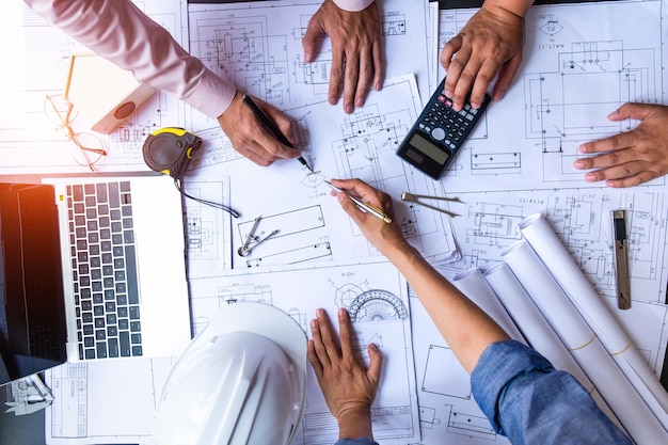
From the image, estimate how long the laptop keyboard really is. In centimeters, please.
Answer: 27.3 centimeters or so.
open gripper how much for the rolled blueprint at (585,346) (centimeters)?
Answer: Around 4.2 centimeters across.
How wide is the calculator at (439,133) where the fingers would close on it (centimeters)?
Answer: About 7.8 centimeters across.
What's the biggest dimension of the calculator at (439,133) (centimeters)?
Answer: I'd put the calculator at (439,133) at 15.8 centimeters.
